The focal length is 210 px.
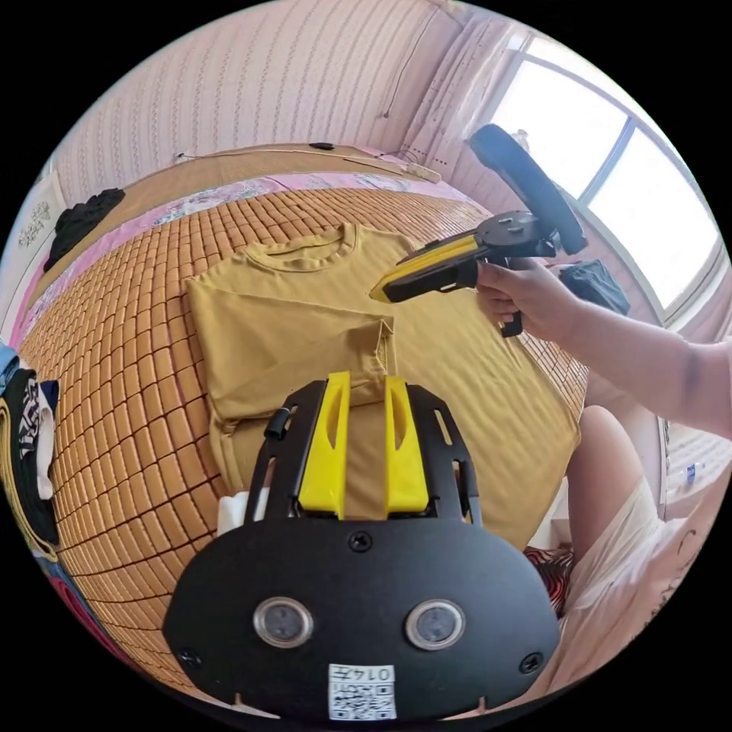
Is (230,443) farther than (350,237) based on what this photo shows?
No

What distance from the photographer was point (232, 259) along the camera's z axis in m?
0.259

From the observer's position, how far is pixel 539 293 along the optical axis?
12.7cm

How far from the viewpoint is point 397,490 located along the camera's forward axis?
0.210 feet

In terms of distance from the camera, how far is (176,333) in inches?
7.63

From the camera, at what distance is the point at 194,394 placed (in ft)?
0.574

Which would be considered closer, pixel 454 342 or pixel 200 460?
pixel 200 460

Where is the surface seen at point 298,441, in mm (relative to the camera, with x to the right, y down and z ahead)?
(-27, 26, 79)

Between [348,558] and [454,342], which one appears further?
[454,342]

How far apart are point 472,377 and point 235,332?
0.303 metres

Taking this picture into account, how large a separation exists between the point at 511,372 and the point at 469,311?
12.4cm

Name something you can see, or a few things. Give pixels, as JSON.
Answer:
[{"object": "window", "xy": [609, 168]}]

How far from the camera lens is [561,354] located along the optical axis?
391mm

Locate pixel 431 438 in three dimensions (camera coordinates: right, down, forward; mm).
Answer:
(25, 25, 82)

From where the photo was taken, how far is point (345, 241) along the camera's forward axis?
33.6 centimetres

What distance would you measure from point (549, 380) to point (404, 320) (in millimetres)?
302

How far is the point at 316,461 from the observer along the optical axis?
7.2 cm

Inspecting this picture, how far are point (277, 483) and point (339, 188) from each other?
2.379 ft
